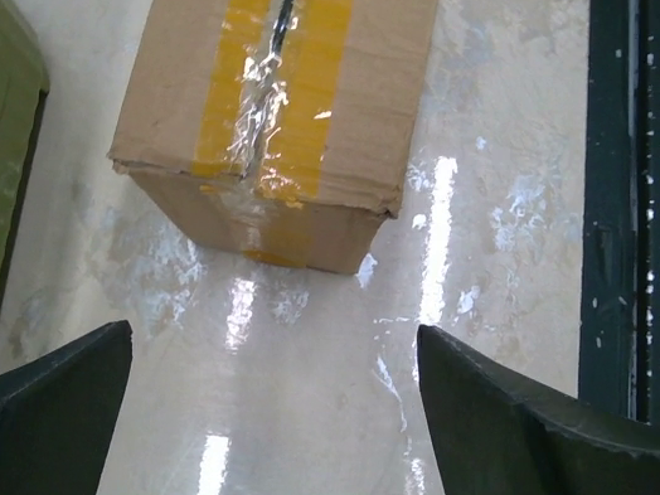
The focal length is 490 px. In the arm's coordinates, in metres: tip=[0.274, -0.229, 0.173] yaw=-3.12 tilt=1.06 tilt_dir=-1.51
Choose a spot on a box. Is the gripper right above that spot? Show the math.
Box: at (272, 102)
Spot straight below the gripper: (297, 350)
Offset right in the picture ≈ -0.002 m
Offset up in the picture ≈ 0.088 m
Picture right, in the arm's axes = (cos(yaw), sin(yaw)) = (cos(-3.12), sin(-3.12)) = (-1.000, -0.022)
Picture up, in the arm's axes = (-sin(yaw), cos(yaw)) = (0.022, -1.000)
Move = offset right · picture right + offset up · picture up = -0.002 · (-1.000, -0.022) + 0.088 · (0.022, -1.000) = (0.004, -0.088) m
Target = tip + move = (0.274, -0.229) + (0.004, -0.088) = (0.278, -0.317) m
Length of the move = √(0.004² + (-0.088)²) = 0.088 m
Lined up (within 0.02 m)? 0.088 ≥ 0.02, so no
